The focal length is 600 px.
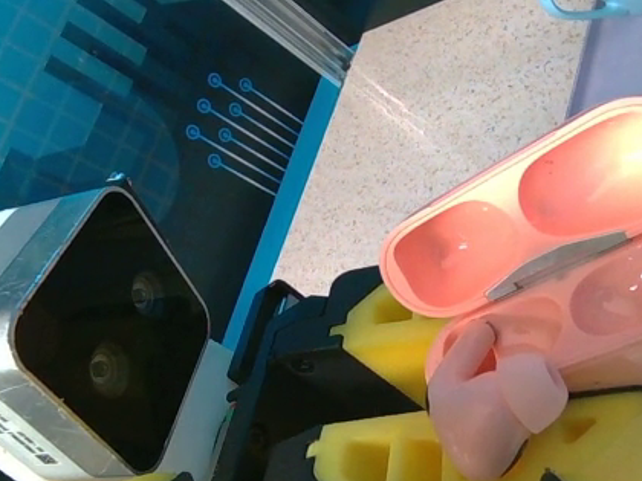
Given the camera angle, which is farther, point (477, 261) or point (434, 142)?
point (434, 142)

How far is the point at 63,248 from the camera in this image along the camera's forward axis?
0.330 ft

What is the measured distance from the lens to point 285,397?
145mm

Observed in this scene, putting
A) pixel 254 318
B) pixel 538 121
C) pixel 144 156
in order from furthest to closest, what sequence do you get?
pixel 144 156
pixel 538 121
pixel 254 318

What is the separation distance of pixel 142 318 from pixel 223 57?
0.71 meters

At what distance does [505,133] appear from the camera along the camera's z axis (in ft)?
1.71

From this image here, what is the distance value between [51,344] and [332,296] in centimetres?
7.1

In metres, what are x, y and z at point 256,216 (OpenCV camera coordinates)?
(-0.085, -0.031, 0.803)

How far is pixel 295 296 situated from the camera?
0.18 metres

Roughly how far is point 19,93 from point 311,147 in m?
0.34

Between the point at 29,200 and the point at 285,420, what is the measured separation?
1.935 ft

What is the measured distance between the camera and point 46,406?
93mm

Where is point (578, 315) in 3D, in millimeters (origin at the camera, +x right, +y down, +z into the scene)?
(43, 12, 96)

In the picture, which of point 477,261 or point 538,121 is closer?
point 477,261

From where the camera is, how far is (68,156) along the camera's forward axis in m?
0.67

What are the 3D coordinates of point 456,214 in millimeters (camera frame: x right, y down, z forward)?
(25, -5, 110)

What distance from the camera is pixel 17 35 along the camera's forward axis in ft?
2.12

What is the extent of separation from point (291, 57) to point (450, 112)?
1.058 ft

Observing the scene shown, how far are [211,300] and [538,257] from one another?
26.95 inches

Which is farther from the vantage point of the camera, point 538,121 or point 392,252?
point 538,121

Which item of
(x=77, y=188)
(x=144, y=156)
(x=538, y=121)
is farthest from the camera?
(x=144, y=156)

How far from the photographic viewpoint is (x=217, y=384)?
15.6cm

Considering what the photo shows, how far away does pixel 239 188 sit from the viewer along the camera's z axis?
789 millimetres
